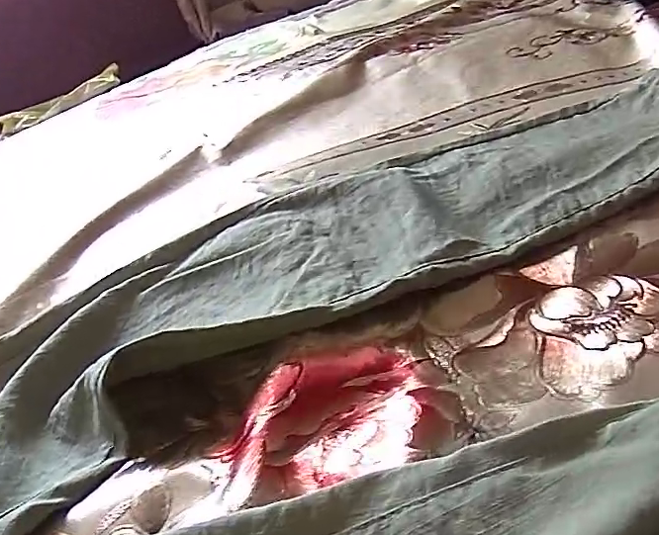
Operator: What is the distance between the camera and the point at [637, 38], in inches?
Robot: 22
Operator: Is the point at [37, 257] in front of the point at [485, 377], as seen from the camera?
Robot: No.
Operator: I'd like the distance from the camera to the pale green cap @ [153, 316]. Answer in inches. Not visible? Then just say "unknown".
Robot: unknown
